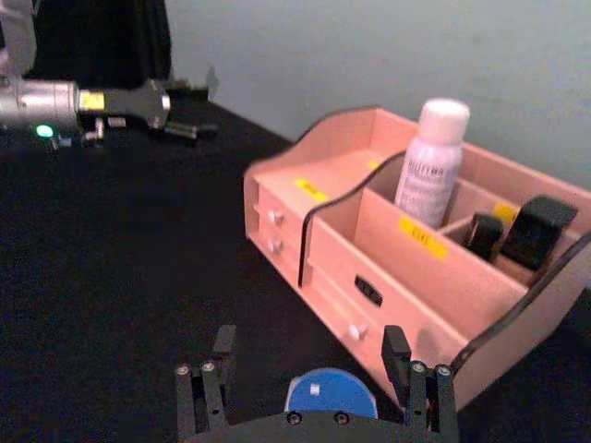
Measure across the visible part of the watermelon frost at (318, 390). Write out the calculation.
Actual size ≈ 5.3 cm
Edges: (288, 388), (372, 394)
Size in pixels = √((372 - 288)² + (394 - 388)²) = 84 px
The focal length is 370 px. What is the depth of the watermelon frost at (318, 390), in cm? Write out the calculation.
Distance = focal length · actual size / size in pixels = 370 · 5.3 / 84 = 23.3 cm
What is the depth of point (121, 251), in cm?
41.4
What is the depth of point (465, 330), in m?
0.281
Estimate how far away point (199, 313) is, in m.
0.345
